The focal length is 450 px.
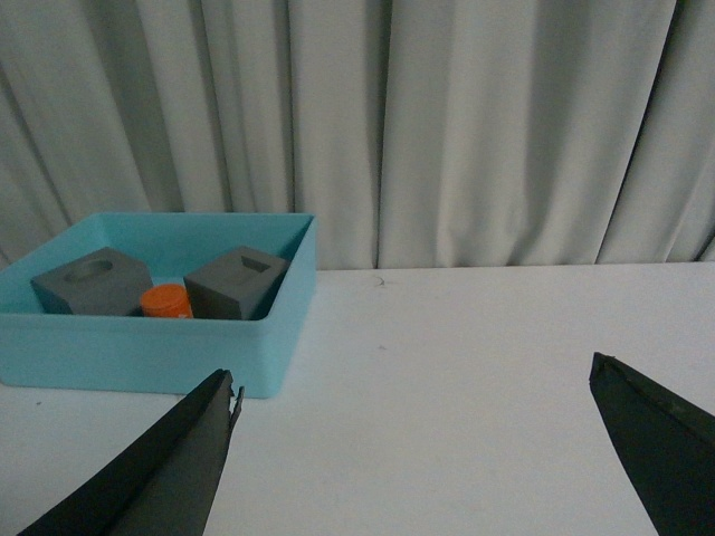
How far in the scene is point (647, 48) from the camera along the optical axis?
480mm

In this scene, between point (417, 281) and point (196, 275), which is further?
point (417, 281)

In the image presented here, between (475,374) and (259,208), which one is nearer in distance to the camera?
(475,374)

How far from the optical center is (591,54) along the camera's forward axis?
488 mm

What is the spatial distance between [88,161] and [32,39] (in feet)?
0.463

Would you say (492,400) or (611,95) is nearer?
(492,400)

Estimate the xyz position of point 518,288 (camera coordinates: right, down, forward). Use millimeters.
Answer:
(218, 21, 602)

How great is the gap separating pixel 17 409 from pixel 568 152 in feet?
2.207

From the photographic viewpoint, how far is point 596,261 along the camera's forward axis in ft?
2.122

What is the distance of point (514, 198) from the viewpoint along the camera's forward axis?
60.1cm

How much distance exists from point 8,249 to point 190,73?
1.351 ft

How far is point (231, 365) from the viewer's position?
0.411m

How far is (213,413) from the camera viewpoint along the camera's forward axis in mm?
88

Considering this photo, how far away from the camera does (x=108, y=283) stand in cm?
48.3

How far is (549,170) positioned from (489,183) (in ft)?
0.246

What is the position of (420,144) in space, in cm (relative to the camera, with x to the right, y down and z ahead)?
(7.5, -15.5, 53.5)

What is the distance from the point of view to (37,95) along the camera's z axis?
515 millimetres
